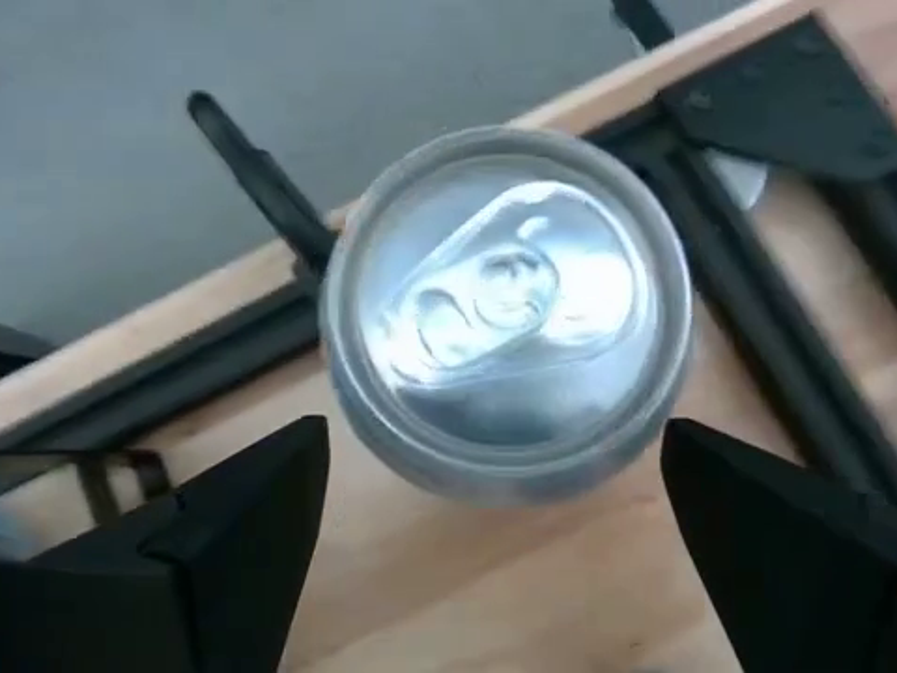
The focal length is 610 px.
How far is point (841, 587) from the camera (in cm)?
6.5
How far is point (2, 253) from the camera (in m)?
1.13
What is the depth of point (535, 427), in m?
0.10
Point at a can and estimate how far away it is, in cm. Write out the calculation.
Pixel: (507, 298)
Edge pixels: (505, 128), (505, 503)
Span in the image = 503 - 128 = 375 px
Actual span ≈ 6.8 cm
Depth = focal length * actual span / span in the image = 610 * 6.8 / 375 = 11.1 cm
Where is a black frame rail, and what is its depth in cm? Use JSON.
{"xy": [778, 105], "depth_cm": 17.6}
